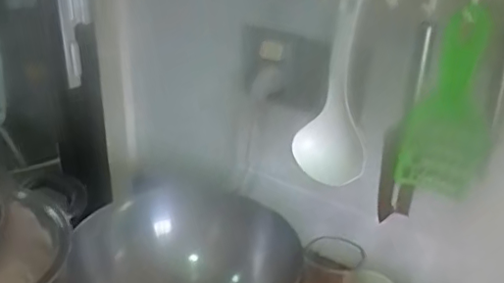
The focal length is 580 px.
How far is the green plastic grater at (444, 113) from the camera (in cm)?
51.1
